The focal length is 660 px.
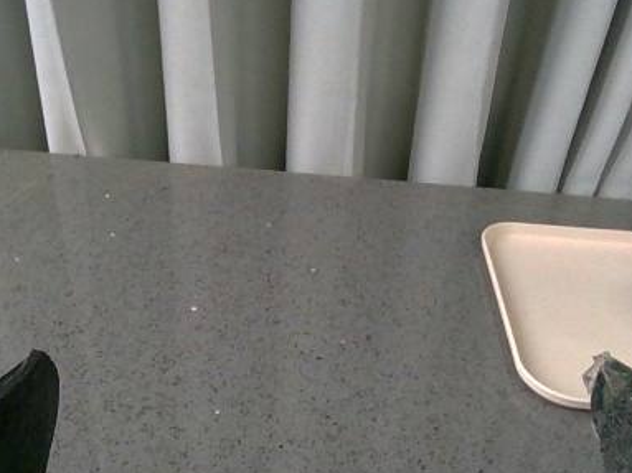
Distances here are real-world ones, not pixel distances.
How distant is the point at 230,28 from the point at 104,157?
8.09 inches

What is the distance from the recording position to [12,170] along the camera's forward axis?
2.202 feet

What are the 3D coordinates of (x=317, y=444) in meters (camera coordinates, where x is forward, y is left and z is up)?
(0.386, 0.000, -0.122)

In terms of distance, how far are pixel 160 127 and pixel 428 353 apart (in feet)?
1.354

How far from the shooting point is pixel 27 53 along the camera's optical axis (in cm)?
67.6

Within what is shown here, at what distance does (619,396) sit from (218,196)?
1.871 feet

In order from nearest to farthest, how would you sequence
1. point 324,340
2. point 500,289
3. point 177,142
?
1. point 324,340
2. point 500,289
3. point 177,142

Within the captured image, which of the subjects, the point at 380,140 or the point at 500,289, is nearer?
the point at 500,289

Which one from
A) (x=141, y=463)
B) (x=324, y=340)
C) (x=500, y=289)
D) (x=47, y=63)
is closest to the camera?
(x=141, y=463)

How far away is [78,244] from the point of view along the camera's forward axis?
0.553 metres

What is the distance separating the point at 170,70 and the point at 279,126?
130 millimetres

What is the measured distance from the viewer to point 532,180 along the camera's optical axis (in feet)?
2.290

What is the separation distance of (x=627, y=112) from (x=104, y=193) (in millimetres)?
508

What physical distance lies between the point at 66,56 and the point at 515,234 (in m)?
0.456

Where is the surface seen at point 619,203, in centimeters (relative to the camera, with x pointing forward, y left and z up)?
(67.9, -30.0, 3.3)

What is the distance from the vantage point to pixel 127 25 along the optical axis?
0.651 meters

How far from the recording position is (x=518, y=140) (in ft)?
2.264

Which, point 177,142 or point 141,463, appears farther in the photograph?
point 177,142

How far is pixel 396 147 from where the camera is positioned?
0.715m

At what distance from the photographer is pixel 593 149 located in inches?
26.15

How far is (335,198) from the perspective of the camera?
65.6 cm

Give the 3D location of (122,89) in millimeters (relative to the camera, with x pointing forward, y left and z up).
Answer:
(687, 206, 157)

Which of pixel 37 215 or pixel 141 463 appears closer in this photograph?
pixel 141 463
